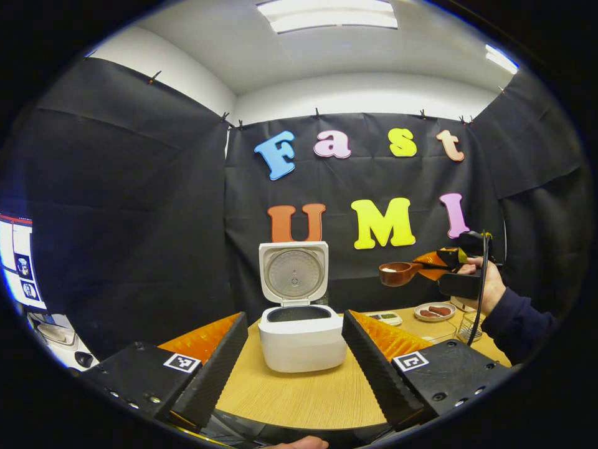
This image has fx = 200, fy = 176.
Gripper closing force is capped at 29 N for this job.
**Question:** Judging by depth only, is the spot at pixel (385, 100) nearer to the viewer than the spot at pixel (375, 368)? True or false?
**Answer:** False.

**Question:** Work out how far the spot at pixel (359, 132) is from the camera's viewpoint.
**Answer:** Somewhere near 104.5 cm.

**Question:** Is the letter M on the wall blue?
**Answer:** No, the M is yellow.

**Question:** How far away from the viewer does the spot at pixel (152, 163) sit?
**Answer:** Approximately 65.6 cm.

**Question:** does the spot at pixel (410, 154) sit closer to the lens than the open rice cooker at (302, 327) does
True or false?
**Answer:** False.

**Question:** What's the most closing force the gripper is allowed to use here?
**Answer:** 29 N

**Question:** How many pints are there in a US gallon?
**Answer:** 8 pints

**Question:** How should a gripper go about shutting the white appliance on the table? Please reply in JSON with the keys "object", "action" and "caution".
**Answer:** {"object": "white rice cooker", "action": "push the raised lid gently forward and down until it closes", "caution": "keep the gripper's fingers clear of the hinge and rim"}

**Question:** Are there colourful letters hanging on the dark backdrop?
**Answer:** Yes, there are.

